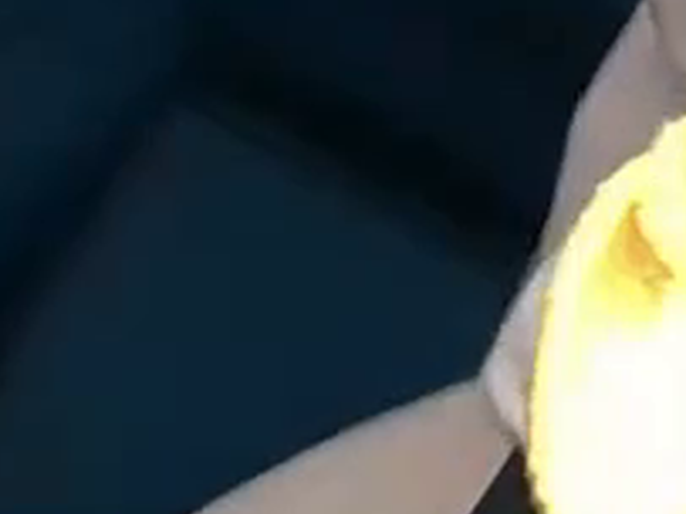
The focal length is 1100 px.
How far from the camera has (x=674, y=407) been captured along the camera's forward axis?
0.082 m

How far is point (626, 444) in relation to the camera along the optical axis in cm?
8.0

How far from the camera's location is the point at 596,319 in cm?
8.5

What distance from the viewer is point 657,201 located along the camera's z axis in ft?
0.284
